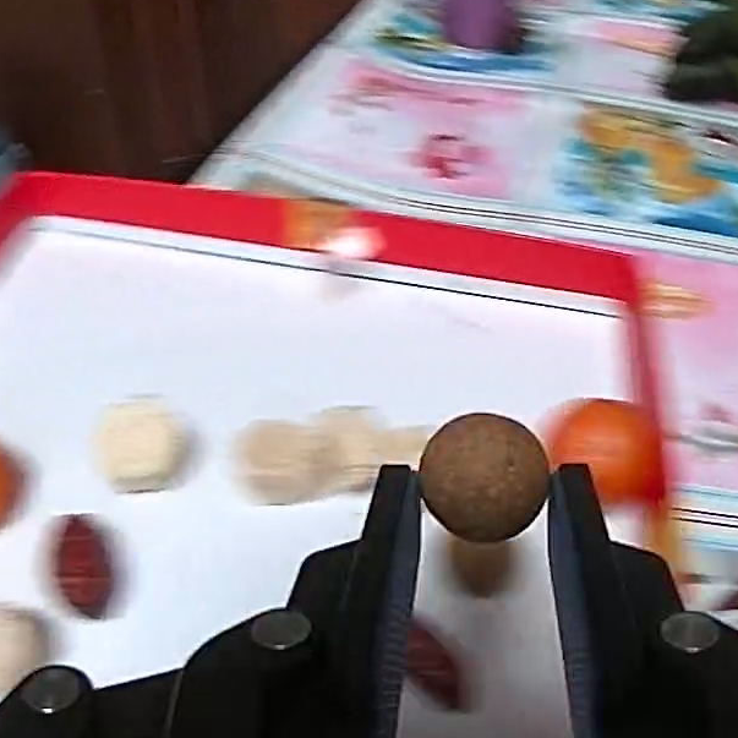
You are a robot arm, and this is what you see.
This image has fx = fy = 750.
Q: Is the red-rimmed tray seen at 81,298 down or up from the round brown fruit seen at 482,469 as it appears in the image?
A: Up
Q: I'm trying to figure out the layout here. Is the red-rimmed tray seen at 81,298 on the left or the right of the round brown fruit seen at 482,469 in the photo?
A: Left
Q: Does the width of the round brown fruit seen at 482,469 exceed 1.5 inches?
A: No
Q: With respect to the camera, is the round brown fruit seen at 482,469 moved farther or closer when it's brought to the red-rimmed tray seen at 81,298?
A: Farther
